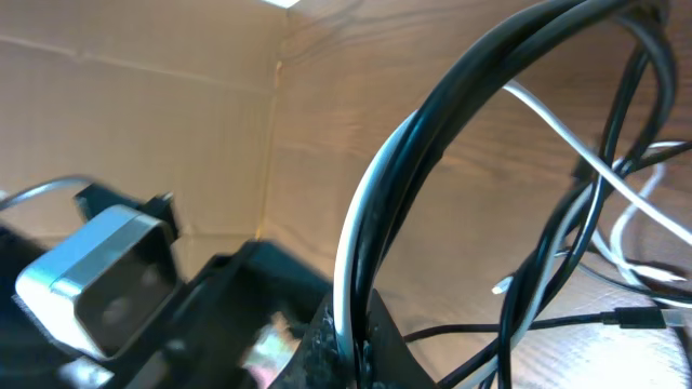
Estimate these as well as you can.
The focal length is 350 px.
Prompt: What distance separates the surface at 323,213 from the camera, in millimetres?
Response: 680 millimetres

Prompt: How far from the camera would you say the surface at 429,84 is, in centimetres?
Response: 46.0 centimetres

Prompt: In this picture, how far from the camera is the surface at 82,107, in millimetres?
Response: 722 millimetres

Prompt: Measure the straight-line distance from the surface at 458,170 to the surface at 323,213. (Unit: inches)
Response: 12.8 inches

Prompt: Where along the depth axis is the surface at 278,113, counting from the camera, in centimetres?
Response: 89.7 centimetres

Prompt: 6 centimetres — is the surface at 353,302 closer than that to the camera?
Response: no

